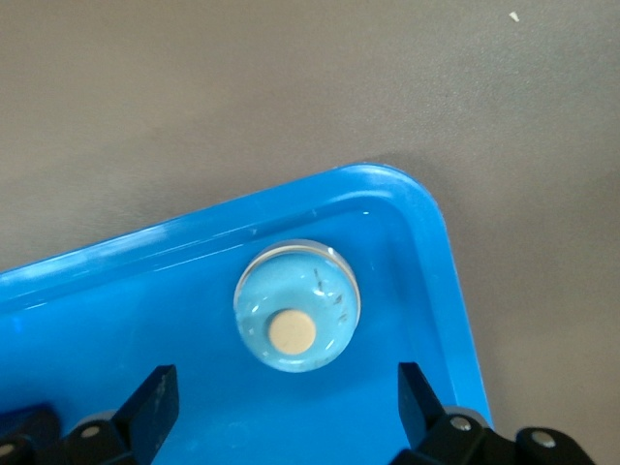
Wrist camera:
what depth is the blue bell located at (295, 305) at 16.3 centimetres or so.
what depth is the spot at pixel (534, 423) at 21.2 centimetres or so.
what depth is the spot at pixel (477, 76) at 17.7 centimetres or so.
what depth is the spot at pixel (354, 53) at 17.7 centimetres or so.
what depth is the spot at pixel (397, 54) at 17.6 centimetres or so.
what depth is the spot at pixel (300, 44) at 17.7 centimetres or so.
